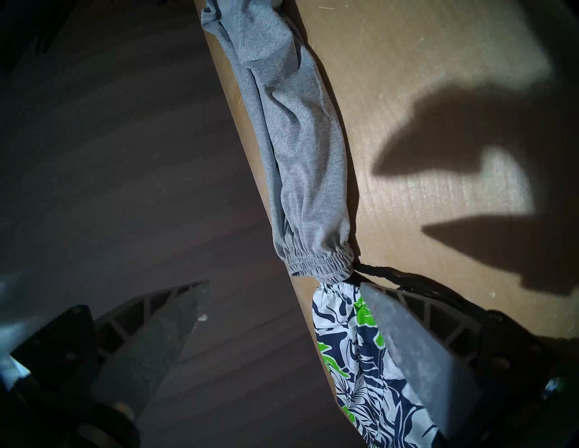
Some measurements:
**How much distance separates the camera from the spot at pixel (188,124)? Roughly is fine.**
844mm

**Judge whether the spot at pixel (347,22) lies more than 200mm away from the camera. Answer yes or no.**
No

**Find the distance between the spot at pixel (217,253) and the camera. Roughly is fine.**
936mm

